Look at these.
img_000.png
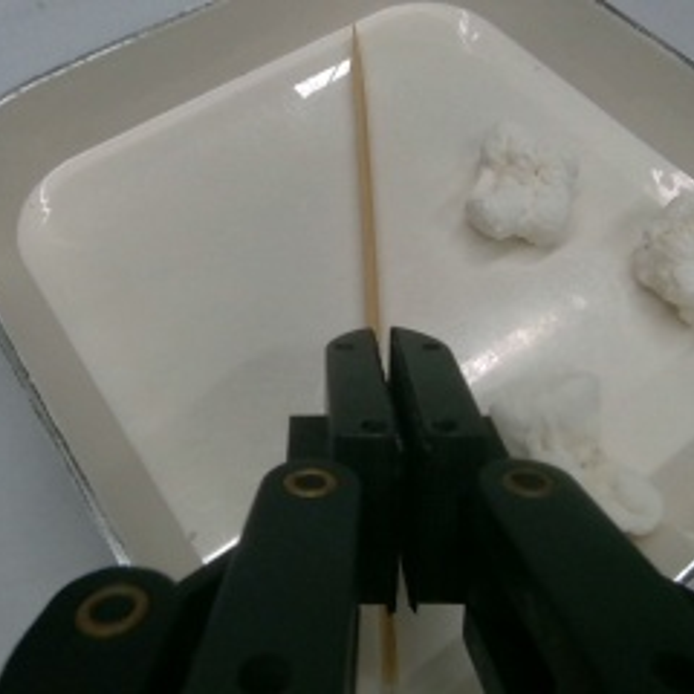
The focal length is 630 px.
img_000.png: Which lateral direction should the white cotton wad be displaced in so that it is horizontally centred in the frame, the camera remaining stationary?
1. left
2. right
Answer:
1
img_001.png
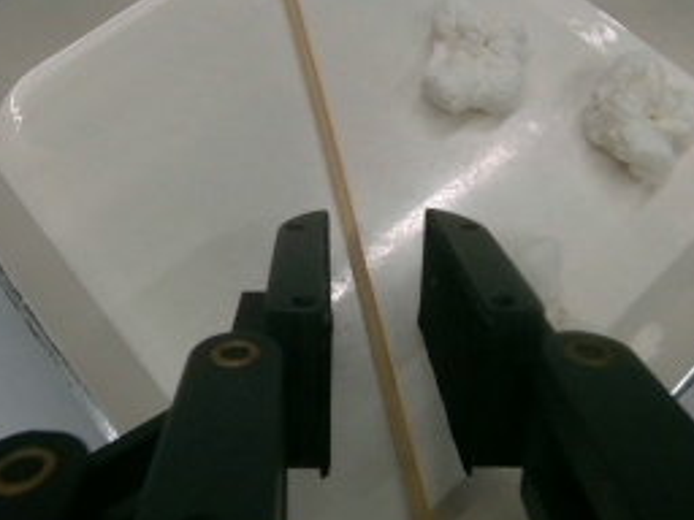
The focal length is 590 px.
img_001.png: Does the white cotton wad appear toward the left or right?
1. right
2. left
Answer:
1
